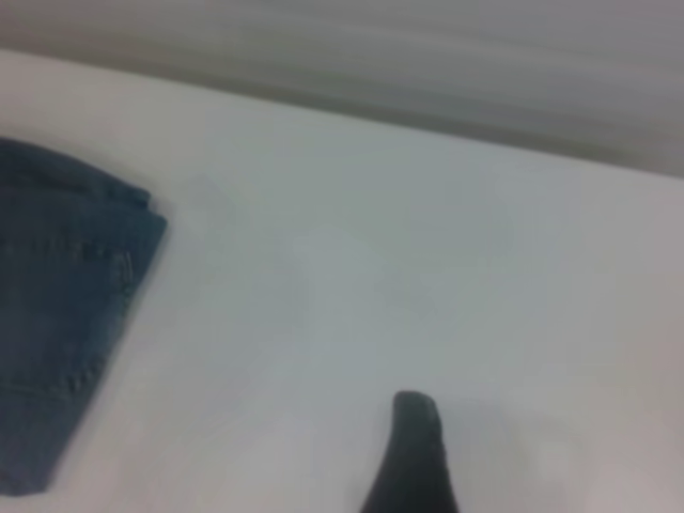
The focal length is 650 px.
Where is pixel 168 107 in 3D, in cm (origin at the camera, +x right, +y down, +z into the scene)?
(-15.8, -14.7, 61.7)

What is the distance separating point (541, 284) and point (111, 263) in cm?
37.1

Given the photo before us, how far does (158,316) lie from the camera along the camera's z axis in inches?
21.80

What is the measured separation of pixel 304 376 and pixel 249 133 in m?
0.23

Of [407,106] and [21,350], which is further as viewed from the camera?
[407,106]

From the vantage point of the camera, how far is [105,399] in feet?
1.75

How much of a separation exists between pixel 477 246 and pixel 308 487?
0.25m

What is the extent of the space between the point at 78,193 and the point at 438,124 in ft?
1.25

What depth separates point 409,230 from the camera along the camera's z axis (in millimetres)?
588

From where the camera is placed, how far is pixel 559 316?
1.867 ft

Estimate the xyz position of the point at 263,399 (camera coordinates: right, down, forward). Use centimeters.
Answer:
(-6.0, 11.3, 53.7)

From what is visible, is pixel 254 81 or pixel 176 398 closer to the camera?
pixel 176 398

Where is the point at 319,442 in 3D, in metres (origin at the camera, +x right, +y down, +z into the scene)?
(-0.014, 0.146, 0.528)

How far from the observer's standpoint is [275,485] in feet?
1.70

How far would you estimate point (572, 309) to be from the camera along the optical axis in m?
0.57

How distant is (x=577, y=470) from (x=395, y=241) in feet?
0.79

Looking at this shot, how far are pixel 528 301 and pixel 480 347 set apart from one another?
0.06 metres

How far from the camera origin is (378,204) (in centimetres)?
59.5

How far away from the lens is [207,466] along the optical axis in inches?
20.47

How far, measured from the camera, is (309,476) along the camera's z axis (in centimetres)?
52.0
